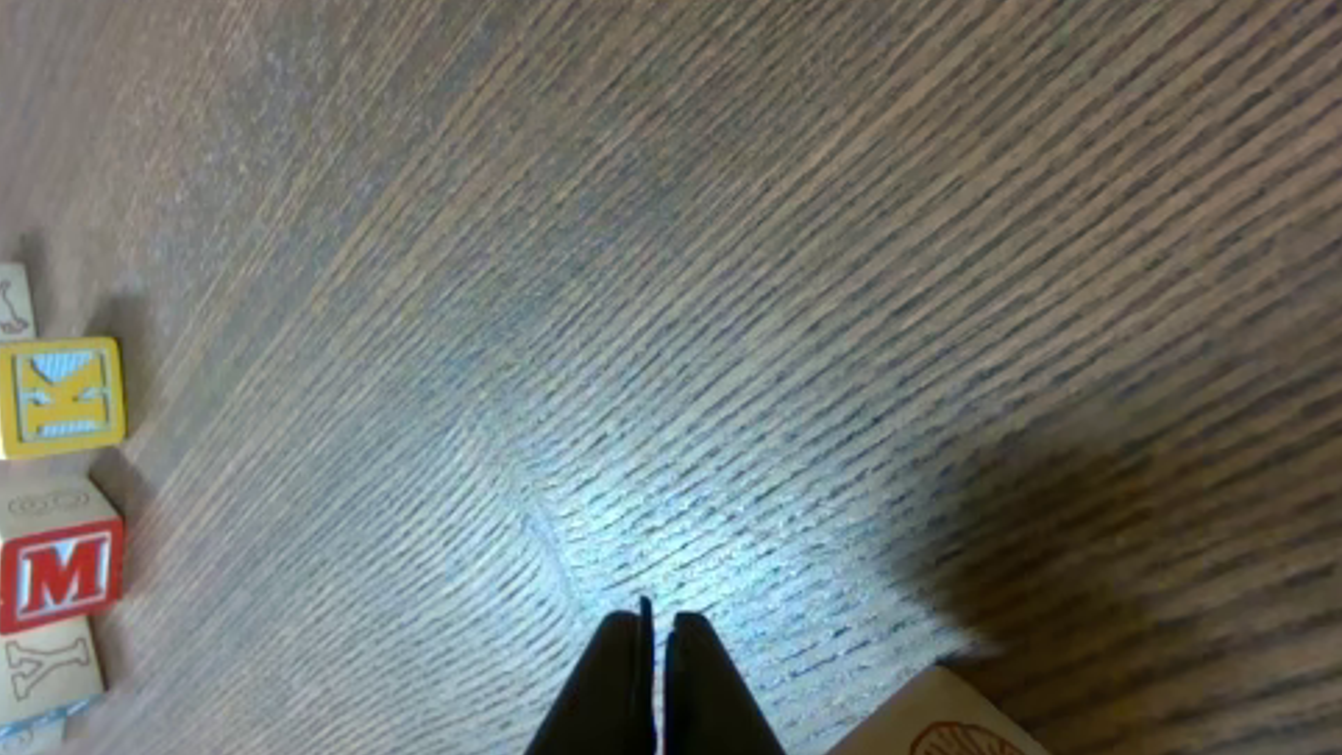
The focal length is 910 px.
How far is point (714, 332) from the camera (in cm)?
12.2
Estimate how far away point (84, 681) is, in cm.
26.4
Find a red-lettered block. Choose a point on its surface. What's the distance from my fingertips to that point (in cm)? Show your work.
Where the fingertips would meet: at (657, 656), depth ≈ 9.5 cm
Red-lettered block: at (40, 525), depth ≈ 23.8 cm
Forward = object depth − fingertip depth = 23.8 − 9.5 = 14.3 cm
Right of the fingertips ≈ -16.5 cm
Down from the fingertips ≈ 1.9 cm
Straight-line distance = √(forward² + right² + down²) = √(14.3² + (-16.5)² + 1.9²) = 21.9 cm
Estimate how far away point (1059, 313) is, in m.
0.094
